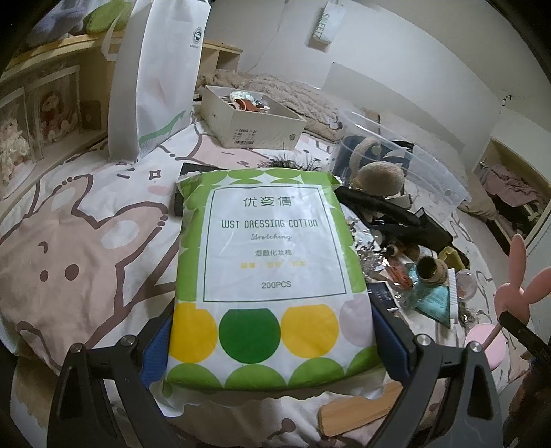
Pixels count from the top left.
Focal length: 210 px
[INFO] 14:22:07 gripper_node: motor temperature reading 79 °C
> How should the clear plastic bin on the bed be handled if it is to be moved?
It should be lifted with support on both sides and kept level so that its contents do not spill.
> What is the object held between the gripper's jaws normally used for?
It is normally used for skincare, such as applying toner to the face or removing make-up.
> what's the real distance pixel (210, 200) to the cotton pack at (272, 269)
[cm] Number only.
5.7
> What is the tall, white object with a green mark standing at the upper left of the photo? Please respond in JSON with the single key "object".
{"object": "bag"}
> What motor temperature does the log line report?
79 °C
